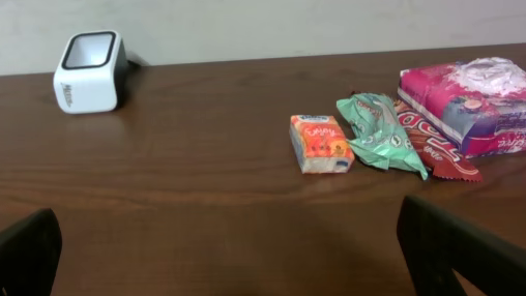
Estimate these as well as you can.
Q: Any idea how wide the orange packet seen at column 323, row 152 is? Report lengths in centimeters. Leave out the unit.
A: 5.5
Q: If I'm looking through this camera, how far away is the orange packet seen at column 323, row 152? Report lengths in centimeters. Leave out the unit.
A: 33.8
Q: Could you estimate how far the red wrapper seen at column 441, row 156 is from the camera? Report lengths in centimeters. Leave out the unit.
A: 32.6
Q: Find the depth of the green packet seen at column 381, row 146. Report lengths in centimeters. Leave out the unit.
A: 33.4
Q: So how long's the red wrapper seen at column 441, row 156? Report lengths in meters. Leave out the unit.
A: 0.103
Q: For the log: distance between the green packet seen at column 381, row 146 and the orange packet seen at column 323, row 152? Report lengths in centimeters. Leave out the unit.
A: 5.7
